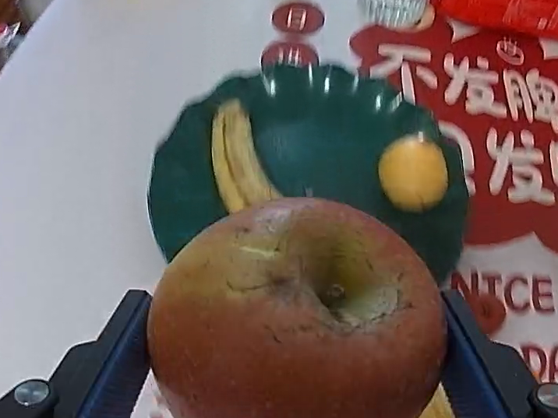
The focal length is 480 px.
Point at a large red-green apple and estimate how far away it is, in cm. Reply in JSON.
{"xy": [295, 328], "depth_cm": 8.4}
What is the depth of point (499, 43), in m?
0.491
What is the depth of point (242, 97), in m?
0.399
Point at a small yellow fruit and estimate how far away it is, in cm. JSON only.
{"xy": [412, 163], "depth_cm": 33.6}
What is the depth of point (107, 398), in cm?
8.1
